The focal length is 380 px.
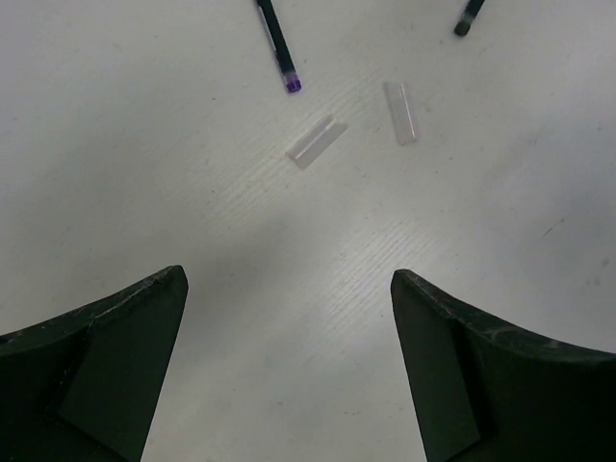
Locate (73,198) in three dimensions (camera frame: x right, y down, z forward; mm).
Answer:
(-152, -24, 251)

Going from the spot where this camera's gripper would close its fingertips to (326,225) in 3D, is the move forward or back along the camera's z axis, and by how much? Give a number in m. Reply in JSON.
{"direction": "forward", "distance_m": 0.117}

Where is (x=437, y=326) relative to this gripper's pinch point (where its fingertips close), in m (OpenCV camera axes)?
(0.041, 0.008, -0.050)

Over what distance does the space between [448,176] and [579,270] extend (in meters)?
0.127

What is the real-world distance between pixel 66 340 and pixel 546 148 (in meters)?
0.314

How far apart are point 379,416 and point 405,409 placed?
0.066 feet

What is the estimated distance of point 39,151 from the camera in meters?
0.248

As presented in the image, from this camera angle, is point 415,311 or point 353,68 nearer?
point 415,311

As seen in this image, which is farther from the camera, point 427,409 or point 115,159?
point 115,159

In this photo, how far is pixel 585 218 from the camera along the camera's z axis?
281mm

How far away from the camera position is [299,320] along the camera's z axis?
0.269 meters

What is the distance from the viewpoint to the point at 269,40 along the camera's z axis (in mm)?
255

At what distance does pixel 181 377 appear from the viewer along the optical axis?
265mm

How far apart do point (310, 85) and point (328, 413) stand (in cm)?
23.4

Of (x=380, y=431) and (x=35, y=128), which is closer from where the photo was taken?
(x=35, y=128)

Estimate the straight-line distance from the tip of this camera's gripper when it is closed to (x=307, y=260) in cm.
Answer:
11.8

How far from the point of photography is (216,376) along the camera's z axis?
267 mm

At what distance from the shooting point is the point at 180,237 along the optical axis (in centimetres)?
25.9

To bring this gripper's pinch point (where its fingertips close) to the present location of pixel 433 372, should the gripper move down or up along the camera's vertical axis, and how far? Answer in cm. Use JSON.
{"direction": "down", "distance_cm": 2.1}

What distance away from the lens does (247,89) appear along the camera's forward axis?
25.6cm

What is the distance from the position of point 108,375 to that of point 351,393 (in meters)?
0.217

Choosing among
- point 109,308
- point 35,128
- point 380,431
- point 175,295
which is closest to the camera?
point 109,308

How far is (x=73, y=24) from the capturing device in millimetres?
245

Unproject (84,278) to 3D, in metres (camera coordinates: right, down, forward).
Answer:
(-0.147, 0.030, 0.255)

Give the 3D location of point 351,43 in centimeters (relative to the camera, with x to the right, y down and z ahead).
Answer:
(3.5, -13.2, 26.0)

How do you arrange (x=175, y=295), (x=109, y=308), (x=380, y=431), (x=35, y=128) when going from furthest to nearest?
(x=380, y=431)
(x=35, y=128)
(x=175, y=295)
(x=109, y=308)

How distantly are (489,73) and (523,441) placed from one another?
0.272 m
